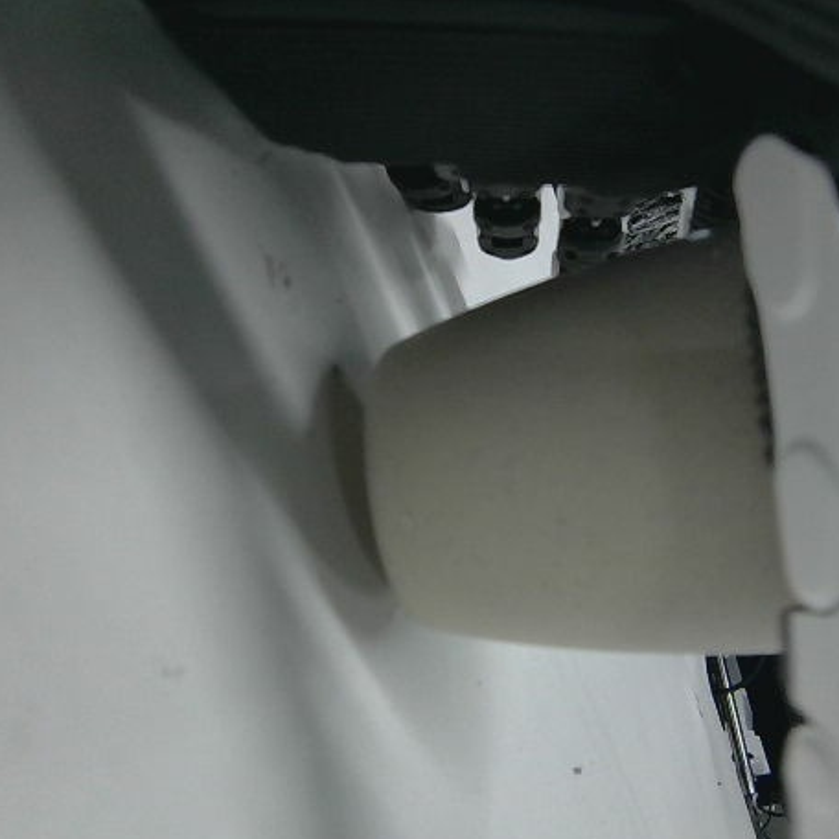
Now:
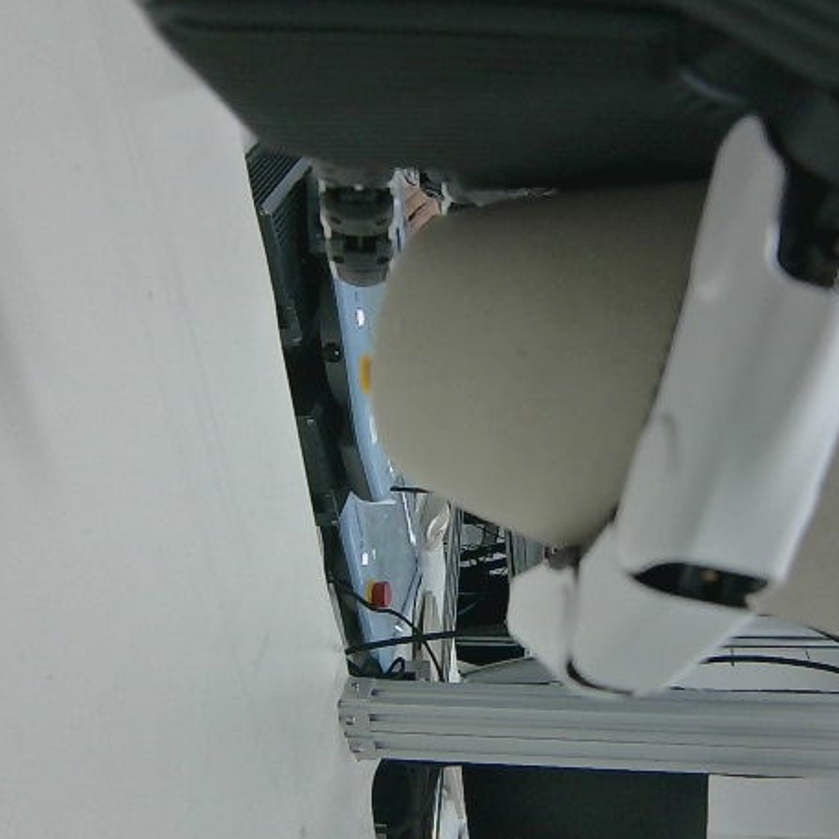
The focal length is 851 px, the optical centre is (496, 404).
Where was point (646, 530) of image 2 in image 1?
moved
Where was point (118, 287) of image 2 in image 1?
hidden
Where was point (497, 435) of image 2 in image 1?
moved
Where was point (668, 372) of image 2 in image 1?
moved
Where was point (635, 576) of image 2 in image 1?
on the gripper
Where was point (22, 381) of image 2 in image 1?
hidden
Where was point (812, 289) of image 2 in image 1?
moved
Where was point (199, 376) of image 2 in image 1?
hidden
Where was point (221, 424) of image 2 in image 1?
hidden
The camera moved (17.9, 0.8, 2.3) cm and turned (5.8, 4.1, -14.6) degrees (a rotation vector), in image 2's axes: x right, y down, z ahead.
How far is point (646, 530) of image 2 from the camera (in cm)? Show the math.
Same point in image 1: it moved, so can't triangulate
Depth ≈ 8.9 cm
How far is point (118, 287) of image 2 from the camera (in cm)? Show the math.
Same point in image 1: hidden, so can't triangulate
Depth ≈ 40.5 cm
